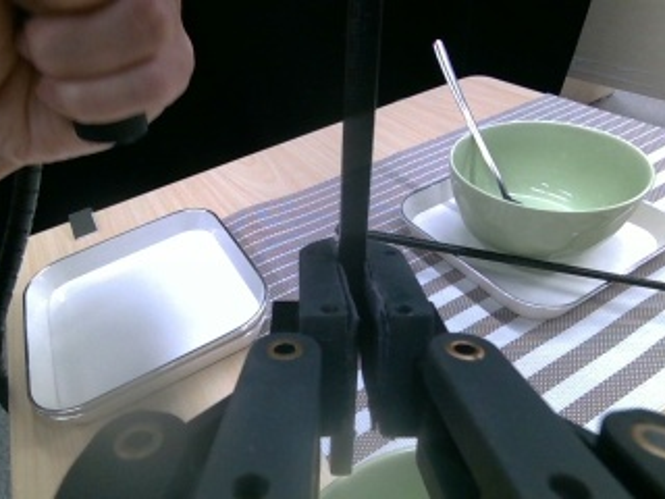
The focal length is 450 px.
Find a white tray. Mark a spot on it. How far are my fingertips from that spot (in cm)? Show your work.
Where the fingertips would meet: pixel (342, 274), depth ≈ 11.2 cm
White tray: pixel (146, 306), depth ≈ 32.6 cm
Ahead = object depth − fingertip depth = 32.6 − 11.2 = 21.4 cm
Right of the fingertips ≈ -12.4 cm
Down from the fingertips ≈ 3.6 cm
Total distance = √(ahead² + right² + down²) = √(21.4² + (-12.4)² + 3.6²) = 25.0 cm
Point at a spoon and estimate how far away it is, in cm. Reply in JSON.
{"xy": [437, 44], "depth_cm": 34.7}
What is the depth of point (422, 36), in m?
1.06
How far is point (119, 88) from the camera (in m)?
0.13
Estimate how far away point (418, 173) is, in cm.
42.9
